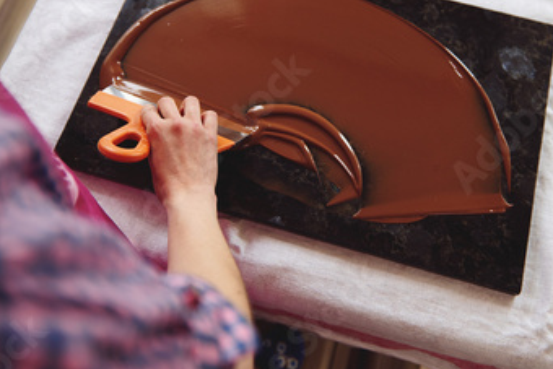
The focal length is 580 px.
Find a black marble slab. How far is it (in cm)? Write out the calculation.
Position in the image: (304, 212)
Opposite edges: (104, 46), (534, 173)
Size in the image = sqrt((534 - 104)**2 + (173 - 46)**2) = 448 px
Physical size ~ 47.8 cm
Depth = focal length * physical size / size in the image = 580 * 47.8 / 448 = 61.9 cm
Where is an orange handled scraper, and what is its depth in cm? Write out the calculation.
Position in the image: (137, 127)
Opposite edges: (90, 106), (246, 137)
Size in the image = sqrt((246 - 90)**2 + (137 - 106)**2) = 159 px
Physical size ~ 16.7 cm
Depth = focal length * physical size / size in the image = 580 * 16.7 / 159 = 60.9 cm
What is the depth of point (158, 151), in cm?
57.9
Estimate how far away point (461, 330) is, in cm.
55.6
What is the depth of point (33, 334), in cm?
28.6
